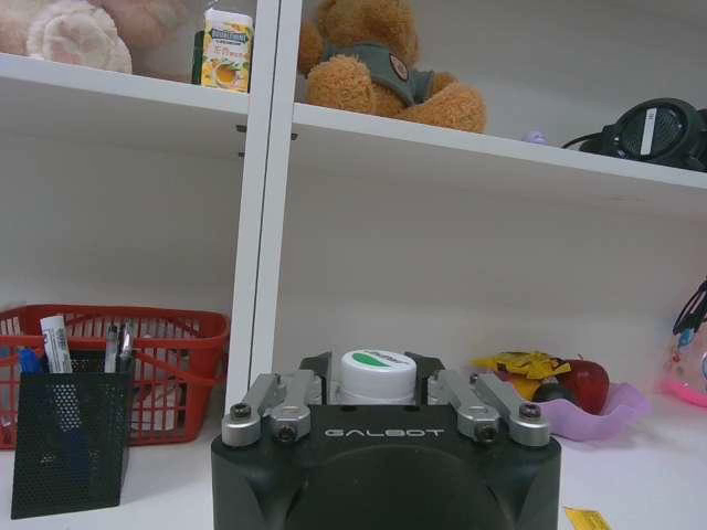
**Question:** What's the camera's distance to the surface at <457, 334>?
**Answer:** 27.5 inches.

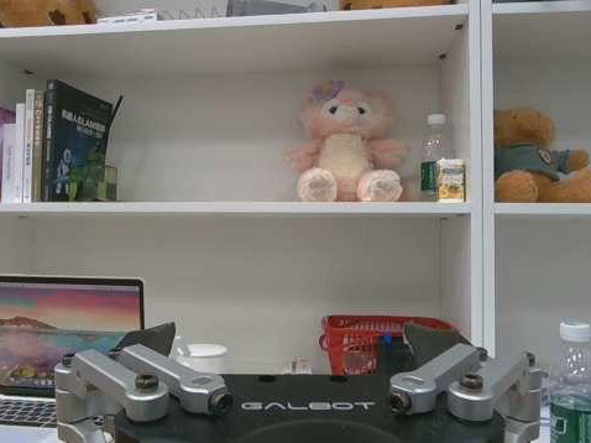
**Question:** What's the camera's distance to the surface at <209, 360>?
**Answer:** 30.0 inches.

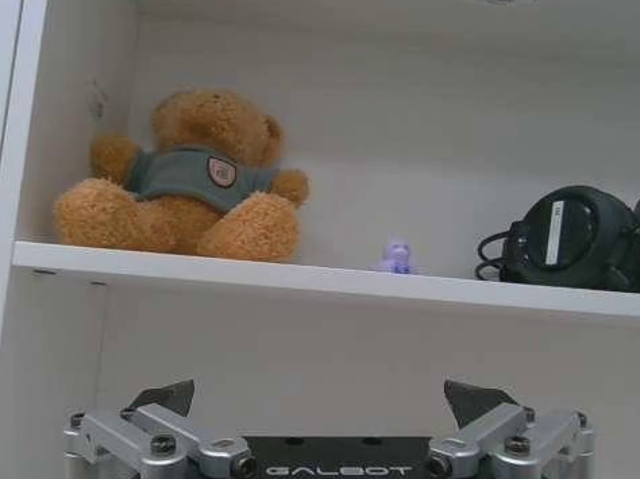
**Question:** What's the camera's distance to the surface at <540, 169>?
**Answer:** 27.1 inches.

